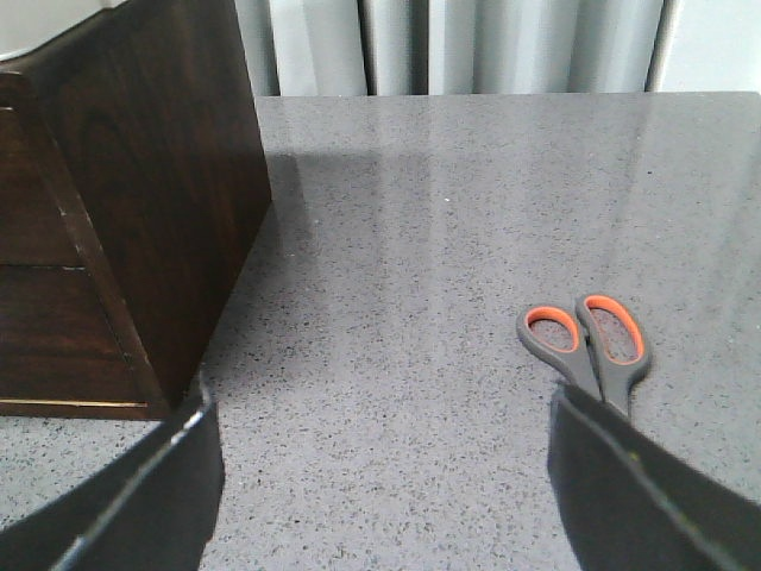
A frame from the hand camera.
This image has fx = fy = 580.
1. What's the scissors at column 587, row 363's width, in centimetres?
Around 7.8 centimeters.
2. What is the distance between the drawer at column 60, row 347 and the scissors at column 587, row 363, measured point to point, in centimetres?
Around 29.4 centimeters.
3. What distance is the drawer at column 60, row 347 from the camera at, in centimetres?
Around 30.8 centimeters.
